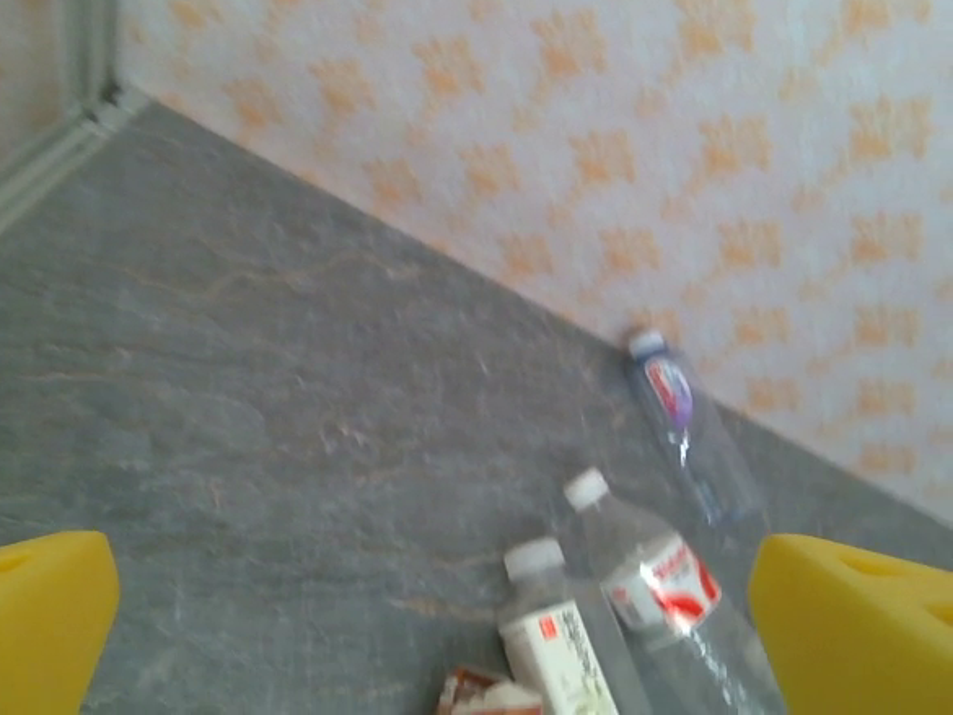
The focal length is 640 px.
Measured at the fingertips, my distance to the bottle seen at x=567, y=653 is 355 mm.
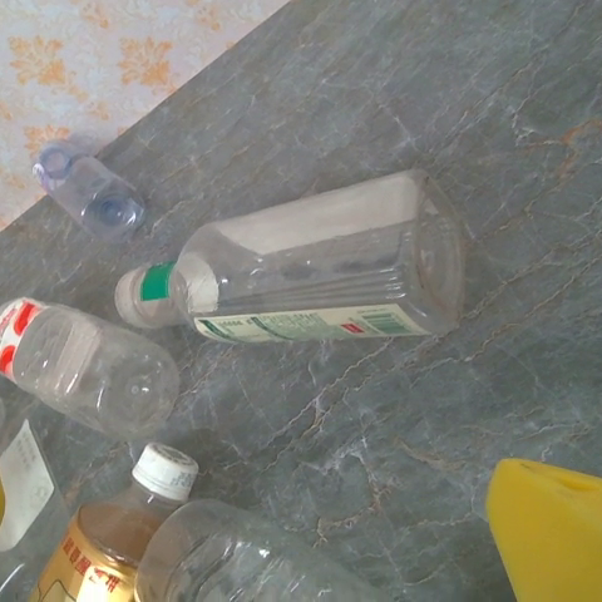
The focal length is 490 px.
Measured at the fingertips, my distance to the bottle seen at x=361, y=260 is 116 mm.
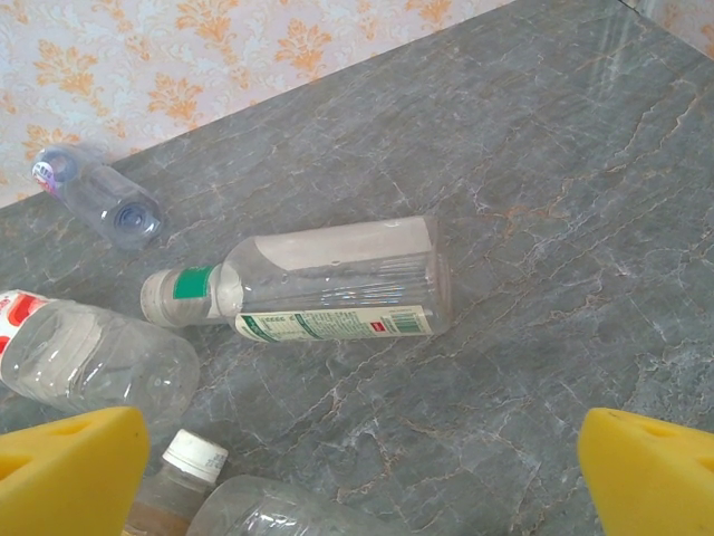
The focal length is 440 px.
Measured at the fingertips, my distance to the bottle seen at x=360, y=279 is 143 mm.
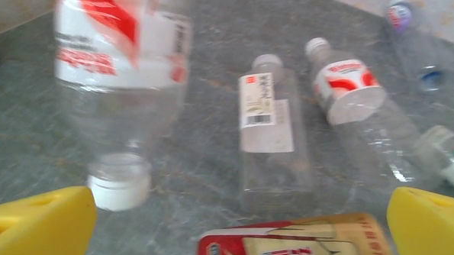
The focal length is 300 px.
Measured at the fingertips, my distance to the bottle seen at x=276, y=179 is 236 mm.
